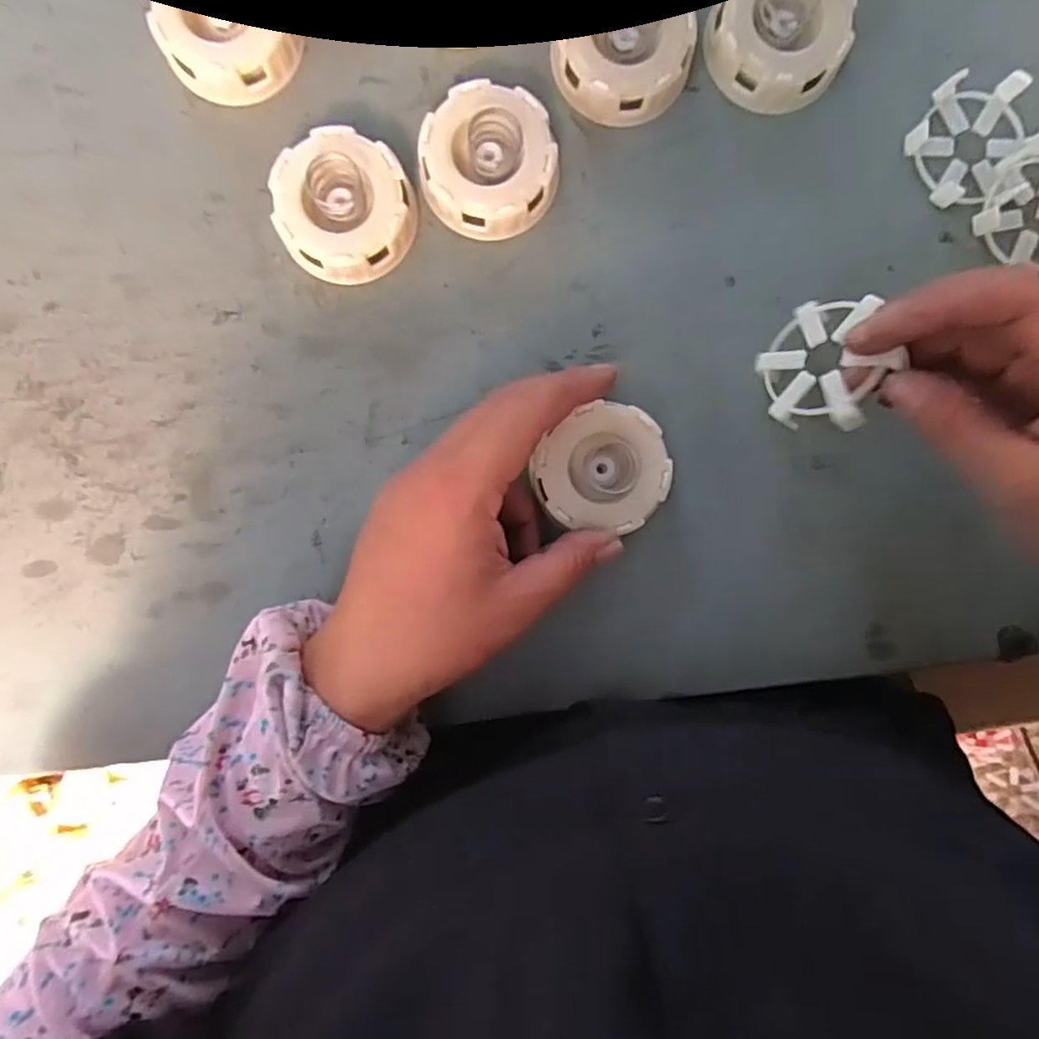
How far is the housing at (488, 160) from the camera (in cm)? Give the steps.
Edge pixels: (488, 79), (488, 242)
Real size ≈ 7.4 cm
Apparent size = 242 - 79 = 163 px
Focal length ≈ 670 px
Distance = focal length · real size / apparent size = 670 · 7.4 / 163 = 30.4 cm
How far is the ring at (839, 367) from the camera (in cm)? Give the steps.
Edge pixels: (754, 362), (908, 362)
Real size ≈ 6.6 cm
Apparent size = 908 - 754 = 154 px
Distance = focal length · real size / apparent size = 670 · 6.6 / 154 = 28.7 cm
